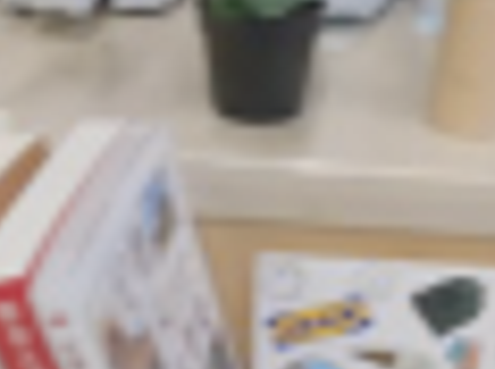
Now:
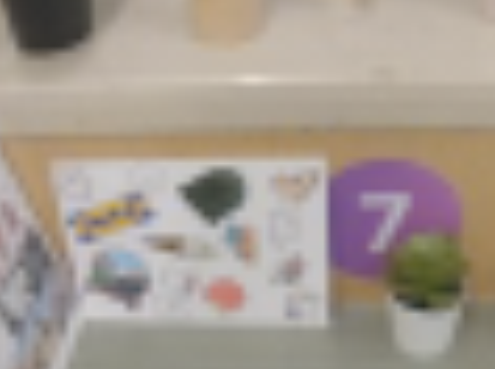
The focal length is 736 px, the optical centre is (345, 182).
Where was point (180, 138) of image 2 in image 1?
[423, 239]
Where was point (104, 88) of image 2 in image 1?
[344, 172]
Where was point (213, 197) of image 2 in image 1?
[446, 307]
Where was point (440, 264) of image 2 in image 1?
out of view
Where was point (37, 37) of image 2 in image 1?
[249, 103]
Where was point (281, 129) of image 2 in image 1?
out of view
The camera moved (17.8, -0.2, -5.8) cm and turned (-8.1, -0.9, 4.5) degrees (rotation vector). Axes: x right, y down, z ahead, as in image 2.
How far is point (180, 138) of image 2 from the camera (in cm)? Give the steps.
Match in image 1: (423, 239)
Lens distortion: small
With the camera's turn undone = (423, 239) rotated by (8.1, 0.9, -4.5) degrees = (435, 128)
Disparity in x = 435 - 180 = 255 px
Pixels from centre = 435 - 345 = 90 px
Depth = (focal length * move right - pixels from centre * move ahead) / disparity = (736 * 17.8 - 90 * (-5.8)) / 255 = (13100.8 - (-522)) / 255 = 13622.8 / 255 = 53.4 cm
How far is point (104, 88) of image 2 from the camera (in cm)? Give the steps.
Match in image 1: (344, 172)
Lens distortion: too large to triangulate
Depth: about 50.0 cm
